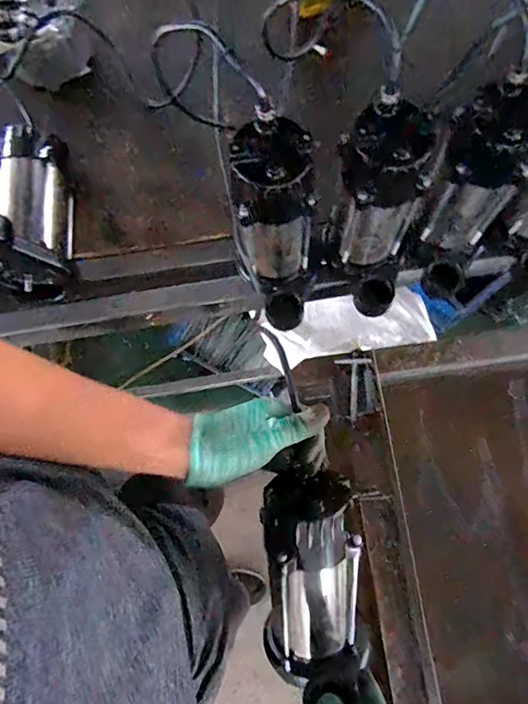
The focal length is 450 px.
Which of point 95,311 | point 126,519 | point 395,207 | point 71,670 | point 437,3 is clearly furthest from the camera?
point 437,3

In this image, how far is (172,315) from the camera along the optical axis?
710 mm

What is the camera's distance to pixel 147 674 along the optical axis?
0.315 metres

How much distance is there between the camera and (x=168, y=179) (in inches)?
30.40

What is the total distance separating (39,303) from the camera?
0.689 metres

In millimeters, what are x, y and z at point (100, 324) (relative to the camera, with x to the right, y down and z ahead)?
(-244, -33, 706)

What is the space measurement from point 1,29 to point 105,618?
84.9 centimetres

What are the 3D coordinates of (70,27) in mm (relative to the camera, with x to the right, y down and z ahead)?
(-280, -467, 742)

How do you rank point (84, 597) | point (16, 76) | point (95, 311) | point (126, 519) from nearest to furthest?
point (84, 597) < point (126, 519) < point (95, 311) < point (16, 76)

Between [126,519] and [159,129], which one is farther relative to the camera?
[159,129]

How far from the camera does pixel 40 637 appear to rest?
9.48 inches

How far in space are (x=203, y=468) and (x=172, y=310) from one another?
36.2 cm

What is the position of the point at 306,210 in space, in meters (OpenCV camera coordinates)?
(0.050, -0.150, 0.513)

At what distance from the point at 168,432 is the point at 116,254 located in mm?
415

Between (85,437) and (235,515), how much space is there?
92.9 centimetres

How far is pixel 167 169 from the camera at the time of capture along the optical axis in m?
0.777

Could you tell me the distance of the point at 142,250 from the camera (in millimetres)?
722

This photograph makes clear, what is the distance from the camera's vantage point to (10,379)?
0.381 metres

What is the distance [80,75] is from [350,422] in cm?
68.4

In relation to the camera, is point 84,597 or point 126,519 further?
point 126,519

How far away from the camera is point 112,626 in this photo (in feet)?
1.001

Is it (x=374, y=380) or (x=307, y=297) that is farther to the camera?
(x=307, y=297)

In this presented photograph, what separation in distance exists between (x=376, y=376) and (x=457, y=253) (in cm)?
22.1
